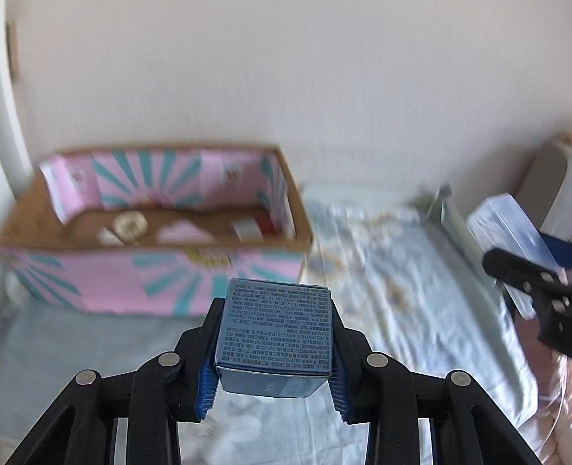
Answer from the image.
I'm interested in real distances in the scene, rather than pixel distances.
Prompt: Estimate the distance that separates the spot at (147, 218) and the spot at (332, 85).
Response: 30.1cm.

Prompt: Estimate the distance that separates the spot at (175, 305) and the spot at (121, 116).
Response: 23.1cm.

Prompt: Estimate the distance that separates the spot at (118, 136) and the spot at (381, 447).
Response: 37.5cm.

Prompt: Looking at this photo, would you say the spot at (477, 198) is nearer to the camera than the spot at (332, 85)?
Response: No.

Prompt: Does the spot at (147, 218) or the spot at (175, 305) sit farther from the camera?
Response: The spot at (147, 218).

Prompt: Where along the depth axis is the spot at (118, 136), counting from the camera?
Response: 29.4cm.

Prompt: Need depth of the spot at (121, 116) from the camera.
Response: 27.7cm.

